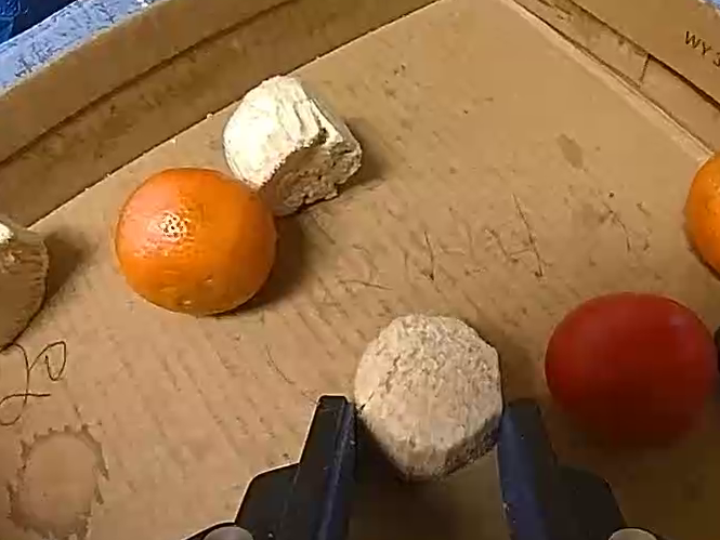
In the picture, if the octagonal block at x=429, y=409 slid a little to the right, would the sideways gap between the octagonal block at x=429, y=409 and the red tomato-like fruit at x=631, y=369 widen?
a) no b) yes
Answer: a) no
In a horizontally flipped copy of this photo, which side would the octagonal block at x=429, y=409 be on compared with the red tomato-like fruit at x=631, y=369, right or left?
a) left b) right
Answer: b) right
